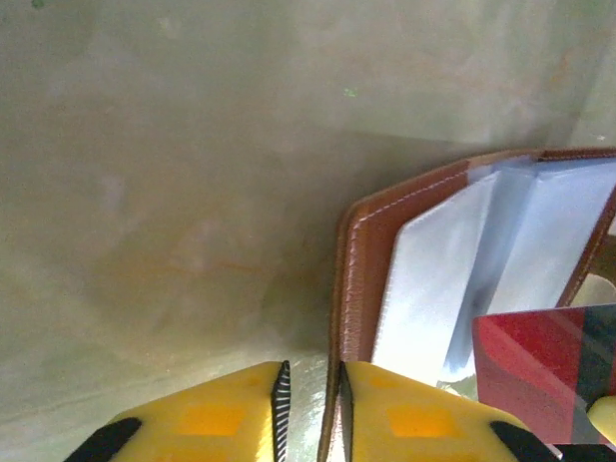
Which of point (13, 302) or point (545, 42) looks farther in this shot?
point (545, 42)

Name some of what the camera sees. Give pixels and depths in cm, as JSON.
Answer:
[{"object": "open card holder", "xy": [429, 283], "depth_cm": 12.2}, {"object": "red card", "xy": [534, 368], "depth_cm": 14.7}]

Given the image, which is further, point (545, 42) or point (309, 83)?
point (545, 42)

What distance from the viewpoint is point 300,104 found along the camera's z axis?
79 mm

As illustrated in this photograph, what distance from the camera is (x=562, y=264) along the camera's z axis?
175 mm

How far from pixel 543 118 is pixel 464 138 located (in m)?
0.045

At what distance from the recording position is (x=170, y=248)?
0.076 m

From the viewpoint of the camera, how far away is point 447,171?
111 millimetres

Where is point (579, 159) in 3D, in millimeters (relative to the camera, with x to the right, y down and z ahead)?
(103, -27, 147)

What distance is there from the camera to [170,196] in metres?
0.071

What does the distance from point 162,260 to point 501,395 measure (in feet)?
0.475

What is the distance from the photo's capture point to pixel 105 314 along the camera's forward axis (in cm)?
7.4

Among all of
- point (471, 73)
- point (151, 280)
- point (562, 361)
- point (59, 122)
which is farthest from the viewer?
point (562, 361)

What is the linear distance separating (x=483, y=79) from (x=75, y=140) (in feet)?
0.334

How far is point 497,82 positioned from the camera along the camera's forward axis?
0.113 meters

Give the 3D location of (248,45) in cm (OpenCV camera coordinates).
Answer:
(-1.0, -3.2, 6.8)

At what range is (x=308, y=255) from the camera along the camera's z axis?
99 millimetres
